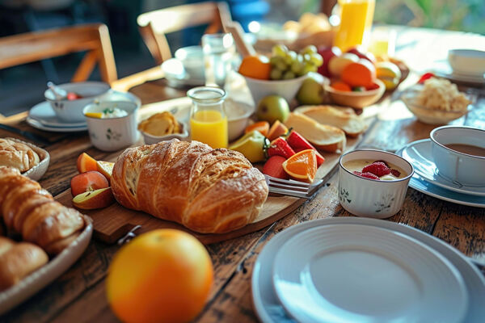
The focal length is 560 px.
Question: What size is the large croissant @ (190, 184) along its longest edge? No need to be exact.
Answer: ~194 millimetres.

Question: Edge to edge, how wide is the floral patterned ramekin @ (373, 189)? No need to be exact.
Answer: ~87 millimetres.

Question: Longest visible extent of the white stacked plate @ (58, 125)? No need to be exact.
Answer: ~192 millimetres.

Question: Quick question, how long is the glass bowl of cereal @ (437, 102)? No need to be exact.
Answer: ~122 millimetres.

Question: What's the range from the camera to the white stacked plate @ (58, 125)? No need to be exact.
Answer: ~937 millimetres.

